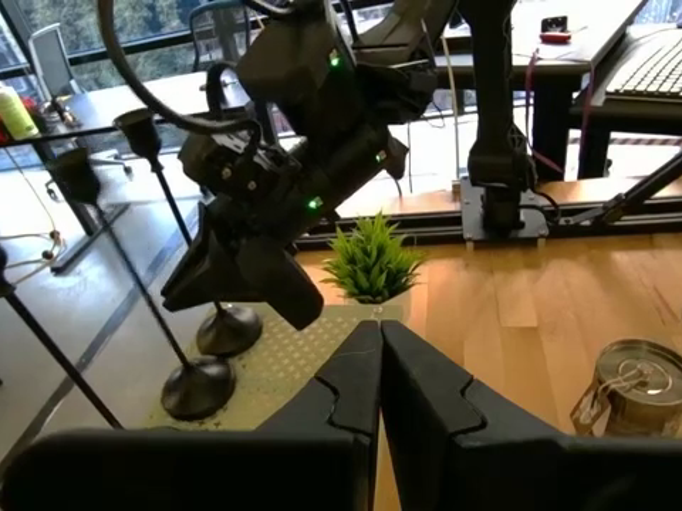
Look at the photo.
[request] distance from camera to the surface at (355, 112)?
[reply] Roughly 1 foot
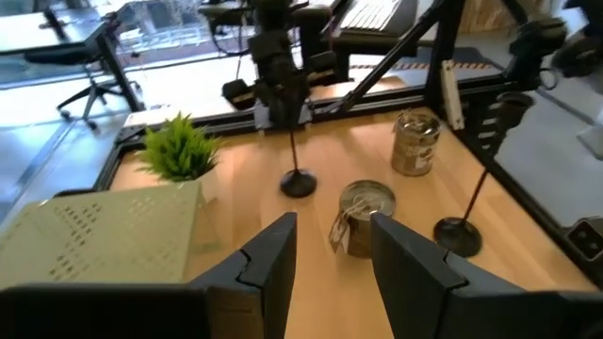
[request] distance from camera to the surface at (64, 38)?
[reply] Roughly 5 feet
